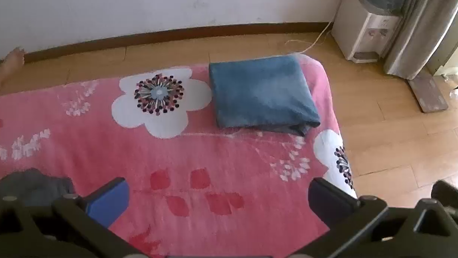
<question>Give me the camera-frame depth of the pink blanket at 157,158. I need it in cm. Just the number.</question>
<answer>59.7</answer>
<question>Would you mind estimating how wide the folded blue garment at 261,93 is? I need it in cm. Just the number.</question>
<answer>24.5</answer>
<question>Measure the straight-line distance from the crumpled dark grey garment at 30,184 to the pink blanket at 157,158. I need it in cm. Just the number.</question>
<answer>28.0</answer>
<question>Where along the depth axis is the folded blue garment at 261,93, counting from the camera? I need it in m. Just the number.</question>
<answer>0.678</answer>
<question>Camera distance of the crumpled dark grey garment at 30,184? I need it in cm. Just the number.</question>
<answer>44.3</answer>
